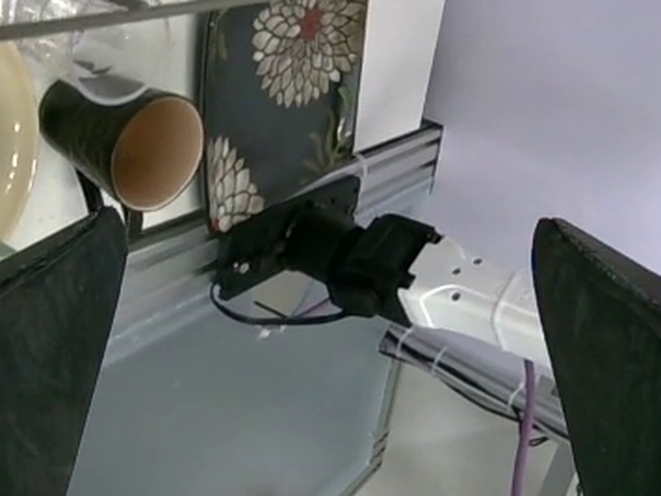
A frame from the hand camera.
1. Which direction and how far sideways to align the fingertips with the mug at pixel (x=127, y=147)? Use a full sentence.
With respect to the gripper tips, the lateral displacement of the mug at pixel (x=127, y=147) is 11.9 centimetres left.
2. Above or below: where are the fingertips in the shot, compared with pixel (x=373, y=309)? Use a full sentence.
In the shot, the fingertips are above pixel (x=373, y=309).
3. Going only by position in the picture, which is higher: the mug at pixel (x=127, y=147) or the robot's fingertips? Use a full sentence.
The mug at pixel (x=127, y=147) is higher in the picture.
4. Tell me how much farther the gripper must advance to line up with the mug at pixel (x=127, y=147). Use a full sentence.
Counting only the direction the gripper points, the mug at pixel (x=127, y=147) is ahead of the jaw tips by 16.4 centimetres.
